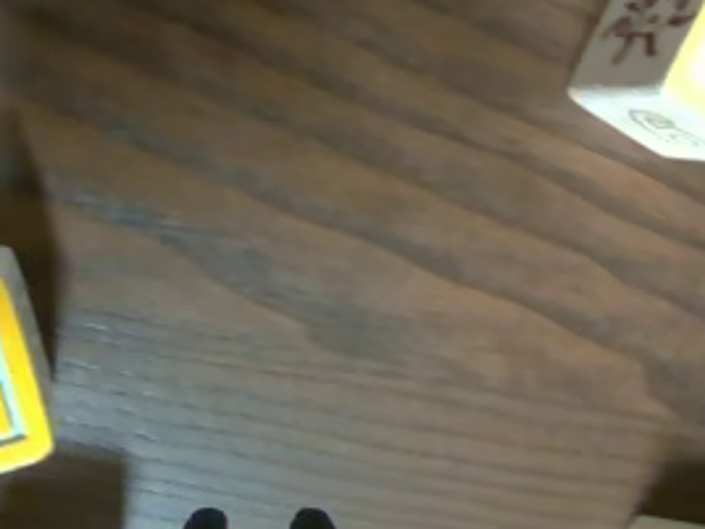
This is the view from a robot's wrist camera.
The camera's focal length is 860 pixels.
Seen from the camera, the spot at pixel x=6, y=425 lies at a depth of 124 mm.
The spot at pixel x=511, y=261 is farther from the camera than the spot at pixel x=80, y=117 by 34 mm.
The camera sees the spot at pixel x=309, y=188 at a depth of 165 mm.
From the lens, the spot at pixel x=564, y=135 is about 182 mm away.
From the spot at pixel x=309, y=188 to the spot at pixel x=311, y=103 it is 16 mm.
